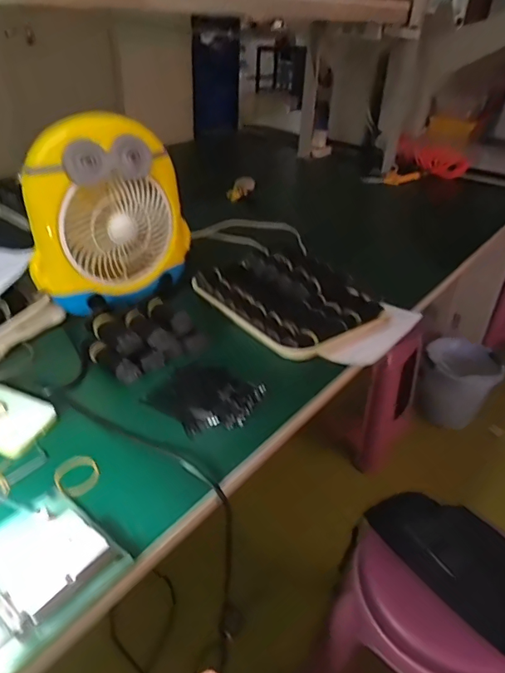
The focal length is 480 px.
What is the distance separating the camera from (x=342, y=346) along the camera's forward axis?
2.537 ft

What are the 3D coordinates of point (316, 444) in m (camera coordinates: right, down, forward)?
(0.191, 0.323, 1.436)

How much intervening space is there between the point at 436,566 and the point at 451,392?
97.5cm

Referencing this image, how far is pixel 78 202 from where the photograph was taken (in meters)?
0.685

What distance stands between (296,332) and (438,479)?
0.917 metres

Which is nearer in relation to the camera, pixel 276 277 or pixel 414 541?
pixel 414 541

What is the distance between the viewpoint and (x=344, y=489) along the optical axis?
1.451m

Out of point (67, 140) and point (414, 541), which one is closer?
point (67, 140)

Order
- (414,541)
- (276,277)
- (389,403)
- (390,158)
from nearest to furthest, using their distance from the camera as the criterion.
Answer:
(414,541) < (276,277) < (389,403) < (390,158)

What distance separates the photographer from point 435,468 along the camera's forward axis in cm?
139.2

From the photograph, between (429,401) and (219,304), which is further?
(429,401)

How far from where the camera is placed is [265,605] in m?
0.932

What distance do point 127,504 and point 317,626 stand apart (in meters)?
0.590

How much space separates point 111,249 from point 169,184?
14.1 centimetres

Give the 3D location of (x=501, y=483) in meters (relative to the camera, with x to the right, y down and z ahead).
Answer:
(0.554, 0.328, 1.065)

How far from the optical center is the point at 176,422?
57.3 centimetres

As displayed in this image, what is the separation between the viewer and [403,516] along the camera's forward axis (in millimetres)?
741

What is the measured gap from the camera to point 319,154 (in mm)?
1722

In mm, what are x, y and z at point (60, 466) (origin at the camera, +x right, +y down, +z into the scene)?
(-205, 139, 511)

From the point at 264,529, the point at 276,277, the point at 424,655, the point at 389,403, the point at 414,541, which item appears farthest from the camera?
the point at 389,403

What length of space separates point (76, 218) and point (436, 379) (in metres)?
1.282

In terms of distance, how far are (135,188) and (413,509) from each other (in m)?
0.654

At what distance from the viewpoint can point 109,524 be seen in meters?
0.469
